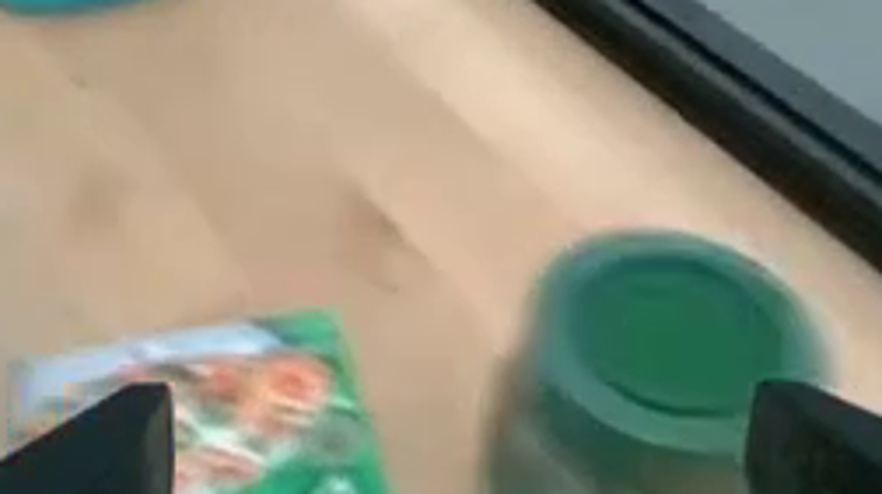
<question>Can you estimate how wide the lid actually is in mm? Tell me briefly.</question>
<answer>Looks like 41mm.</answer>
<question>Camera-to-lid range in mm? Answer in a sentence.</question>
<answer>That's 168mm.</answer>
